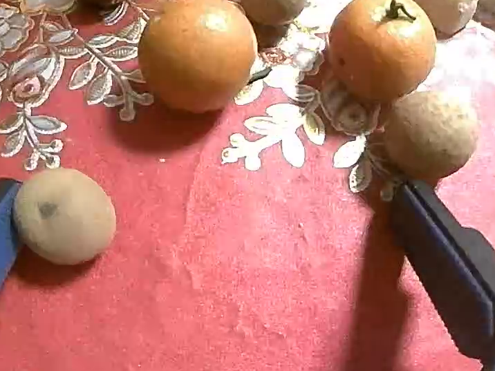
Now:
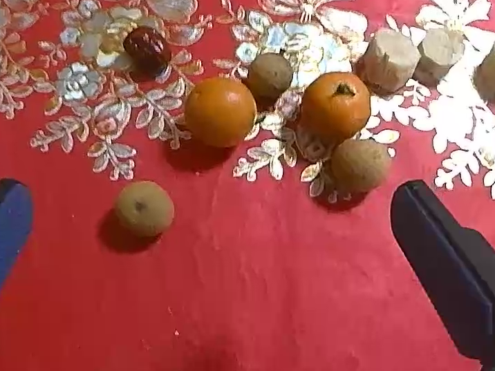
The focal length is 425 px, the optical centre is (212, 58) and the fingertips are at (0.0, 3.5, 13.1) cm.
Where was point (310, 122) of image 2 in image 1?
[345, 72]
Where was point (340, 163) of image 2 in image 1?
[401, 130]
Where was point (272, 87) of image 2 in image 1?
[280, 7]
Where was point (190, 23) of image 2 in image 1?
out of view
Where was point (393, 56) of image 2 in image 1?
out of view
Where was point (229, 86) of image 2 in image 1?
[215, 4]
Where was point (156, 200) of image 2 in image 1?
[76, 201]
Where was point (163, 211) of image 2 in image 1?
[88, 221]
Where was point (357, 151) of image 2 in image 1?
[430, 109]
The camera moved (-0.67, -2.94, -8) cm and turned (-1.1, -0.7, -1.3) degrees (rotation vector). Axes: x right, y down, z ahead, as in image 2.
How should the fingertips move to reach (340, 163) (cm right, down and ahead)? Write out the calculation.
In image 1: (401, 130)
Lens distortion: significant, but it mostly cancels in the depth
Without the rotation = (401, 130) rotated by (1.1, 0.7, 1.3) degrees = (405, 126)
Disparity in x = 405 − 340 = 65 px
Pixels from centre = 405 − 212 = 193 px
Depth = (focal length × move right − pixels from centre × move ahead) ÷ disparity = (425 × (-0.67) − 193 × (-8)) ÷ 65 = (-284.75 − (-1544)) ÷ 65 = 1259.25 ÷ 65 = 19.4 cm
Right of the camera ≈ 6.2 cm
Down from the camera ≈ 5.0 cm
Offset = (right, down, depth) − fingertips = (6.2, 5.0, 19.4) − (0.0, 3.5, 13.1) = (6.2, 1.5, 6.3) cm
If I closed now, would that point be between the fingertips? no
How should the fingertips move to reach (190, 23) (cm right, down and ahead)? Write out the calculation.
In image 1: out of view, so can't triangulate
Depth by eye ≈ 25.6 cm
Right of the camera = (x − centre x) × depth ÷ focal length = (190 − 212) × 25.6 ÷ 425 = -1.3 cm
Down from the camera = (y − centre y) × depth ÷ focal length = (23 − 58) × 25.6 ÷ 425 = -2.1 cm
Offset = (right, down, depth) − fingertips = (-1.3, -2.1, 25.6) − (0.0, 3.5, 13.1) = (-1.3, -5.6, 12.5) cm
If I closed now, would that point be between the fingertips? no
